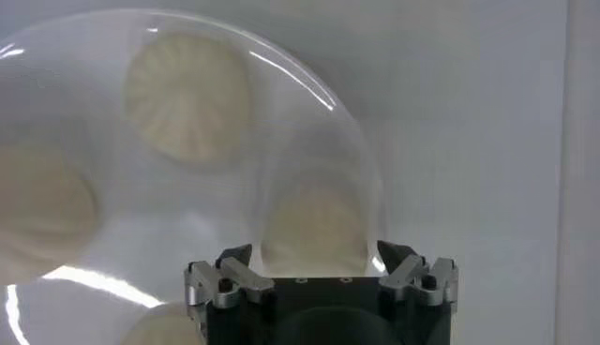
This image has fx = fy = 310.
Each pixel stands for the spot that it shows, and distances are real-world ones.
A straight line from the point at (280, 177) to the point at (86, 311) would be 16.1 cm long.
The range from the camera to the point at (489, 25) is 27.5 cm.
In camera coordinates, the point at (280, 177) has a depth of 22.9 cm.
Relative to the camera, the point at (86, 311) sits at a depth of 20.8 cm.
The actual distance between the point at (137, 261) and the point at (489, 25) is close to 34.9 cm.
